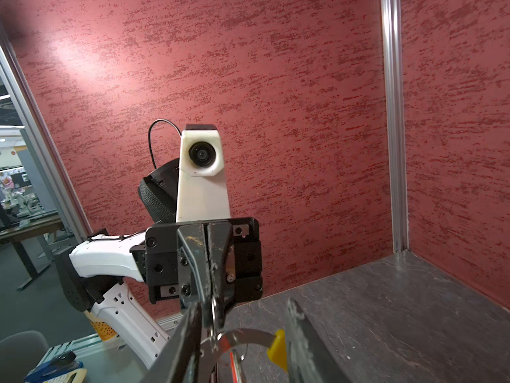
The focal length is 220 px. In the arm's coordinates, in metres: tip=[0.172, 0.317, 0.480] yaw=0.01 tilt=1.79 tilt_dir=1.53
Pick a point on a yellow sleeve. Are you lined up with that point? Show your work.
Yellow sleeve: pixel (279, 347)
Going straight down, the gripper lands: below the image
Offset right in the image ≈ 0.015 m
Offset up in the image ≈ 0.002 m
Image right, in the arm's axes = (cos(yaw), sin(yaw)) = (cos(0.01), sin(0.01)) = (1.000, 0.010)
Image up, in the arm's axes = (-sin(yaw), cos(yaw)) = (-0.010, 1.000)
Move = offset right × image right + offset up × image up = 0.015 × (1.000, 0.010) + 0.002 × (-0.010, 1.000) = (0.015, 0.002) m
Goal = tip + move = (0.172, 0.317) + (0.015, 0.002) = (0.187, 0.319) m
Length of the move = √(0.015² + 0.002²) = 0.015 m
Lined up (within 0.02 m)? 0.015 < 0.02, so yes
